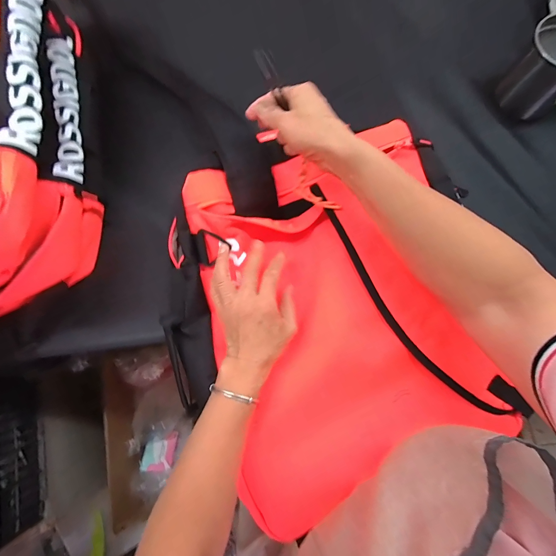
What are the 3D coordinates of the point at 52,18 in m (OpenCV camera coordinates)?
(-0.338, -0.389, 0.433)

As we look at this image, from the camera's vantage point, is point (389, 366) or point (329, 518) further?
point (389, 366)

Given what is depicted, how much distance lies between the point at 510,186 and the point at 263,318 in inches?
16.92

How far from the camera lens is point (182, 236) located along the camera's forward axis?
1.163ft

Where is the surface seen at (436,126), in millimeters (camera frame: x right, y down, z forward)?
(260, -249, 473)

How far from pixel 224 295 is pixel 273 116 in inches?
8.31

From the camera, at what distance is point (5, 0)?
0.347m

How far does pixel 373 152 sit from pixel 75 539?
1.450 m

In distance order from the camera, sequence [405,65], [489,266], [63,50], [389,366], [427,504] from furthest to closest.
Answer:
[405,65], [63,50], [389,366], [489,266], [427,504]

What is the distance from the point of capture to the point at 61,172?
36.8 centimetres

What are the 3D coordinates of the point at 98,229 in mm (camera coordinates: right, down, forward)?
(-264, -71, 424)

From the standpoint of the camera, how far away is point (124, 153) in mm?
452

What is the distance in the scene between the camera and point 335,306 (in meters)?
0.386

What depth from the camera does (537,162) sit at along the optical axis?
463 mm

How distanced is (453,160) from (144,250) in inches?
20.39

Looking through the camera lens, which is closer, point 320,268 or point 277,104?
point 277,104

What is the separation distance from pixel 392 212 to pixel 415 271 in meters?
0.070

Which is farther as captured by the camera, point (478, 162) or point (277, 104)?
point (478, 162)

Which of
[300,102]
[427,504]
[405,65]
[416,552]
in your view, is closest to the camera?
[416,552]

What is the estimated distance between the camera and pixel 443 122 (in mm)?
473

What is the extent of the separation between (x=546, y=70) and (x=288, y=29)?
46.7 centimetres

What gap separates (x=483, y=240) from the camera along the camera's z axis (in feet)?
0.870

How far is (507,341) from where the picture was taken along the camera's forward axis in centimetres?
26.7
